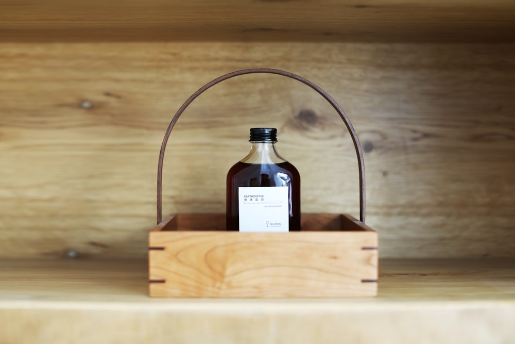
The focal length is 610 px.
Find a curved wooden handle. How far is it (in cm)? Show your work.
Location: (290, 76)
Opposite edges: (172, 119), (358, 139)
Apparent size = sqrt((358 - 172)**2 + (139 - 119)**2) = 187 px
Actual size ~ 19.5 cm
Distance from the camera = focal length * actual size / apparent size = 610 * 19.5 / 187 = 63.6 cm
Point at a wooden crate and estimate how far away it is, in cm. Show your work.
Location: (262, 258)
Opposite edges: (148, 260), (377, 258)
Apparent size = sqrt((377 - 148)**2 + (260 - 258)**2) = 229 px
Actual size ~ 22.0 cm
Distance from the camera = focal length * actual size / apparent size = 610 * 22.0 / 229 = 58.6 cm
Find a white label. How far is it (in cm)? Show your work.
Location: (263, 209)
Opposite edges: (239, 206), (288, 211)
Apparent size = sqrt((288 - 239)**2 + (211 - 206)**2) = 49 px
Actual size ~ 5.0 cm
Distance from the camera = focal length * actual size / apparent size = 610 * 5.0 / 49 = 62.2 cm
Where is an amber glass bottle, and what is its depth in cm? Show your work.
Location: (263, 189)
Opposite edges: (263, 128), (263, 231)
Apparent size = 231 - 128 = 103 px
Actual size ~ 10.9 cm
Distance from the camera = focal length * actual size / apparent size = 610 * 10.9 / 103 = 64.6 cm
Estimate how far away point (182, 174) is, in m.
0.760
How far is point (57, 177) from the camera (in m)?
0.760
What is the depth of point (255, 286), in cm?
58.6
